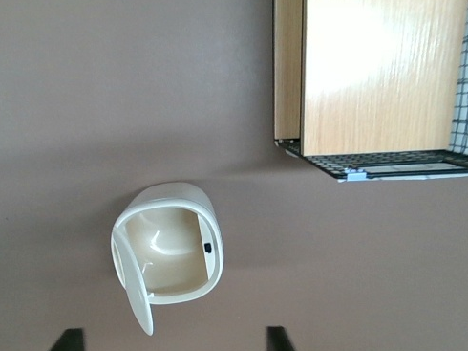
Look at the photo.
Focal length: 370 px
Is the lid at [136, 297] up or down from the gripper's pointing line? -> down
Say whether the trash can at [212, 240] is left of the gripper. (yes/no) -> no
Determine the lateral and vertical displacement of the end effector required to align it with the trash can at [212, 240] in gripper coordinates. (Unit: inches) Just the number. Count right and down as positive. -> (0.8, 1.2)
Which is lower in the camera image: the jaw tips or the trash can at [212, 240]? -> the jaw tips
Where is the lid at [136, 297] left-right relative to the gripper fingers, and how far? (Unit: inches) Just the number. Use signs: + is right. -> -2.7
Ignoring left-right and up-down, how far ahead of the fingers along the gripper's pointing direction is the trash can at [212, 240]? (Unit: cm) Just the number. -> 29.3
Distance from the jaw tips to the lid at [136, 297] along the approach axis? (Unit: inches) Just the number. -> 10.4
